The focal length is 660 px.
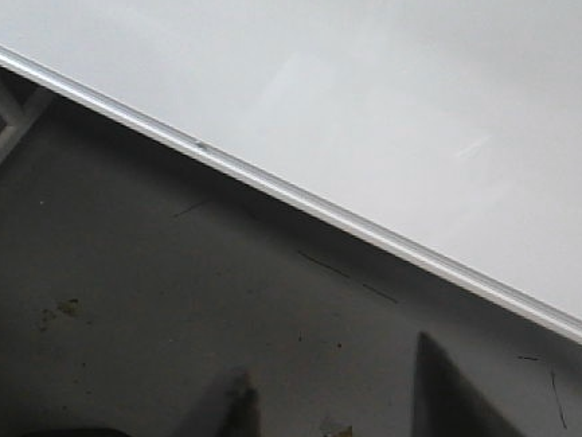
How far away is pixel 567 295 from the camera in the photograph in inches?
16.78

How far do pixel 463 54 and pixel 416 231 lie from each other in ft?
0.427

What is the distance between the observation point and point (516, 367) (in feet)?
3.509

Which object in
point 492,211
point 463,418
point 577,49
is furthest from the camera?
point 492,211

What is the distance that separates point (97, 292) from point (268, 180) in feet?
2.523

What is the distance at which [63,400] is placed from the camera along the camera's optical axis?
1099 mm

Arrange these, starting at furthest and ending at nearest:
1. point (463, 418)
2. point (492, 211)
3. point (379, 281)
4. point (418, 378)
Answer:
point (379, 281)
point (492, 211)
point (418, 378)
point (463, 418)

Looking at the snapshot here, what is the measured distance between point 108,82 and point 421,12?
25.7 cm

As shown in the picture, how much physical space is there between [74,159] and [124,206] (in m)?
0.141

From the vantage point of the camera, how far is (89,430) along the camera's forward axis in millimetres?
1050

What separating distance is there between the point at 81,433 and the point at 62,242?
0.351 metres

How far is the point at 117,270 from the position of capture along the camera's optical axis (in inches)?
46.81

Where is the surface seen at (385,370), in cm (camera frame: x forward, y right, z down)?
(108.3, 15.5, 25.1)

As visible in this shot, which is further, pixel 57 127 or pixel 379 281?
pixel 57 127

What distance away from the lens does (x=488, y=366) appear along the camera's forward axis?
1.073 m

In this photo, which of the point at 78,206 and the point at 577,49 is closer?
the point at 577,49

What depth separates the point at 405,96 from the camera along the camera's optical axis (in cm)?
40.9

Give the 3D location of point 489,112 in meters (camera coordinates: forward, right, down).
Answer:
(0.389, 0.118, -0.063)

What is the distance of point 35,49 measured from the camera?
0.538m

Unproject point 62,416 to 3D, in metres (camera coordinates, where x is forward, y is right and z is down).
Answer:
(1.088, -0.366, 0.318)

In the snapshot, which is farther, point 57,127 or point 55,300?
point 57,127

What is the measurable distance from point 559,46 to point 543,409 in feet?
2.757

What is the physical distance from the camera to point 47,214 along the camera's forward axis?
48.75 inches
